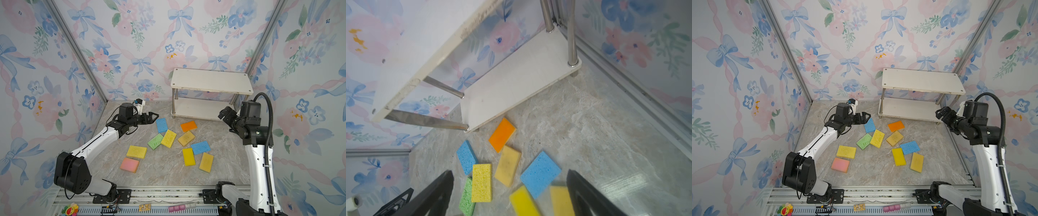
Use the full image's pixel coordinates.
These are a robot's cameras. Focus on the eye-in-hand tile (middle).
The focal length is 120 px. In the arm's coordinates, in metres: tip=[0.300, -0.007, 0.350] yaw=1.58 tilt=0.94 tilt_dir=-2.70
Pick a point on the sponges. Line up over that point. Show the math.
Sponges: at (540, 174)
Spot straight below the gripper: (564, 160)
Gap right in the image ≈ -0.071 m
Gap up in the image ≈ -0.036 m
Image right, in the arm's axes = (cos(yaw), sin(yaw)) = (cos(1.58), sin(1.58)) = (-0.009, 1.000)
Image up, in the arm's axes = (-sin(yaw), cos(yaw)) = (-1.000, -0.009)
Move = gap right · image right + gap up · image up = -0.071 · (-0.009, 1.000) + (-0.036) · (-1.000, -0.009) = (0.037, -0.071) m
New position = tip + move = (0.300, -0.007) + (0.037, -0.071) = (0.337, -0.078) m
Length of the move = √(0.037² + (-0.071)²) = 0.080 m
Lined up to begin with (within 0.02 m)? 0.080 ≥ 0.02, so no
